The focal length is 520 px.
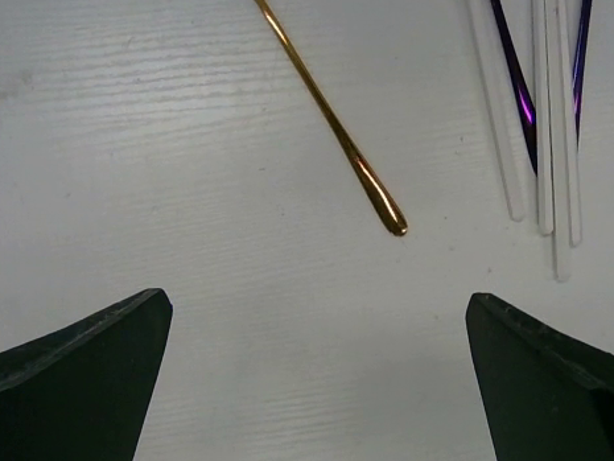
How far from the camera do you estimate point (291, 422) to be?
0.28 meters

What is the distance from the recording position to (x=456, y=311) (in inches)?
11.14

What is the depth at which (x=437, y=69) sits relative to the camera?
0.28 m

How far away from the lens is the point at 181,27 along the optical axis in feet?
0.90

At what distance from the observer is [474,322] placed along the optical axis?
141mm

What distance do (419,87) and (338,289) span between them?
0.12m

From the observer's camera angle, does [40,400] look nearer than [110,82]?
Yes

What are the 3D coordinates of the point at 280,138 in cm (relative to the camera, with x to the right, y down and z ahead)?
(-1.4, -4.9, 27.8)

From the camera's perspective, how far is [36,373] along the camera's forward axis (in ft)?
0.29

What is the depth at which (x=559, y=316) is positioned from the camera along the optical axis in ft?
0.93

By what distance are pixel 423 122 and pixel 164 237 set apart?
15.2cm

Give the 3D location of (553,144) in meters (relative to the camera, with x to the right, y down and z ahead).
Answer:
(0.137, -0.048, 0.279)

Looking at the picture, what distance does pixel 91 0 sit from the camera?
27.3 centimetres

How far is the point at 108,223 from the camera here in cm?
27.8

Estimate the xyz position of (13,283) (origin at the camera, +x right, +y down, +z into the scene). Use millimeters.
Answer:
(-155, 28, 279)

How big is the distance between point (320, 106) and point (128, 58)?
0.10 meters

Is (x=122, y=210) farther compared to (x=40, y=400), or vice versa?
(x=122, y=210)

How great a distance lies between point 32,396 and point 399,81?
0.24 metres

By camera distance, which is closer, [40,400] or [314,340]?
[40,400]

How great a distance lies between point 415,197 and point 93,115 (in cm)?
17.6

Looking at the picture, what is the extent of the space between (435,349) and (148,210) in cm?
17.3
